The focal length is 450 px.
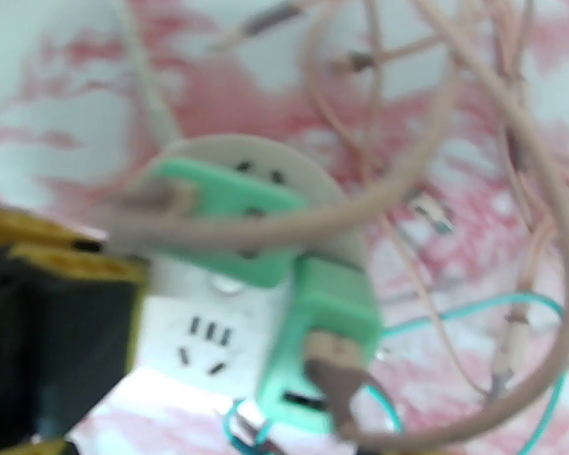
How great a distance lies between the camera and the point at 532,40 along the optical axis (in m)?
0.167

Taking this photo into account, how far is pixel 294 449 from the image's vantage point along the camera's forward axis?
0.654 ft

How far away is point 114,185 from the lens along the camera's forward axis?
187 millimetres

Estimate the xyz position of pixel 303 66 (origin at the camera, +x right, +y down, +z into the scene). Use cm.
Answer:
(0.9, -6.6, 17.6)

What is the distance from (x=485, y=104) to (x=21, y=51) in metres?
0.173

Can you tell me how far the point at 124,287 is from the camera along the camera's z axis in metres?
0.119

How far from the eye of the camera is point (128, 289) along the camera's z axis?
4.71 inches

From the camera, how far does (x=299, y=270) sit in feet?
0.430

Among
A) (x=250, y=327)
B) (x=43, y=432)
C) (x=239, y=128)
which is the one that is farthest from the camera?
(x=239, y=128)

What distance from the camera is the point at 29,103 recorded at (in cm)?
18.3

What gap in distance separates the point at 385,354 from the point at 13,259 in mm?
154

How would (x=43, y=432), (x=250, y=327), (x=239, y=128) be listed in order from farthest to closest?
(x=239, y=128)
(x=250, y=327)
(x=43, y=432)

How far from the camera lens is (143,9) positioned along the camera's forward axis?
0.574 ft

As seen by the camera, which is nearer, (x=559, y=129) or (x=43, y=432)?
(x=43, y=432)

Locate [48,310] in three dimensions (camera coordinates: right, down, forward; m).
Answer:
(-0.054, 0.019, 0.092)

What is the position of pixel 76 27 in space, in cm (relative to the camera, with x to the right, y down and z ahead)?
(-9.4, -9.6, 17.7)

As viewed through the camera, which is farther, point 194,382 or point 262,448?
point 262,448

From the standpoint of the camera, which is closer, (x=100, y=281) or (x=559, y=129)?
(x=100, y=281)

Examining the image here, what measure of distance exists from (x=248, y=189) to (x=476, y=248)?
115 millimetres

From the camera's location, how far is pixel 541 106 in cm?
17.1

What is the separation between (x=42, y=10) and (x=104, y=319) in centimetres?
8.1

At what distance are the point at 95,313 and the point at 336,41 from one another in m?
0.140

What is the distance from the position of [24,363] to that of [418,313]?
0.156m
